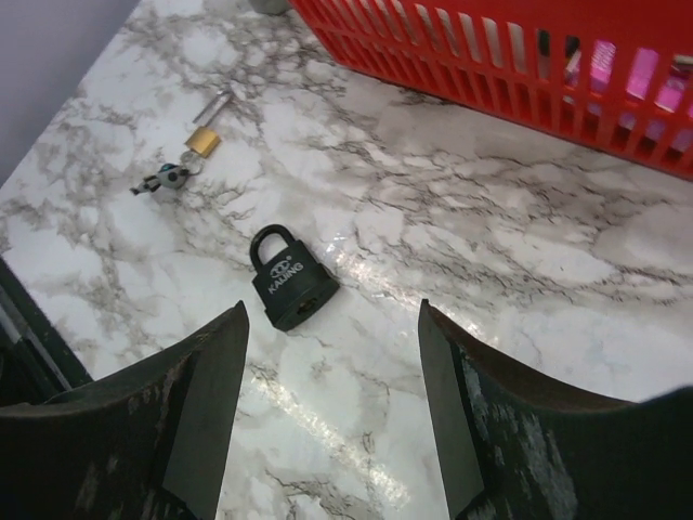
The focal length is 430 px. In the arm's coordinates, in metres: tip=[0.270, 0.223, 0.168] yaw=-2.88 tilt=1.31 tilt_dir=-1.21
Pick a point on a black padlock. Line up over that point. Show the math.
Black padlock: at (295, 286)
Where the gripper would land: (427, 380)
Gap right in the picture ≈ -0.084 m
Gap up in the picture ≈ 0.068 m
Picture right, in the arm's axes = (cos(yaw), sin(yaw)) = (cos(-2.88), sin(-2.88)) = (-0.966, -0.259)
Picture up, in the arm's axes = (-sin(yaw), cos(yaw)) = (0.259, -0.966)
Move = gap right · picture right + gap up · picture up = -0.084 · (-0.966, -0.259) + 0.068 · (0.259, -0.966) = (0.099, -0.044) m
Target = tip + move = (0.270, 0.223) + (0.099, -0.044) = (0.369, 0.179) m
Length of the move = √(0.099² + (-0.044)²) = 0.108 m
Already lined up (within 0.02 m)? 0.108 ≥ 0.02, so no
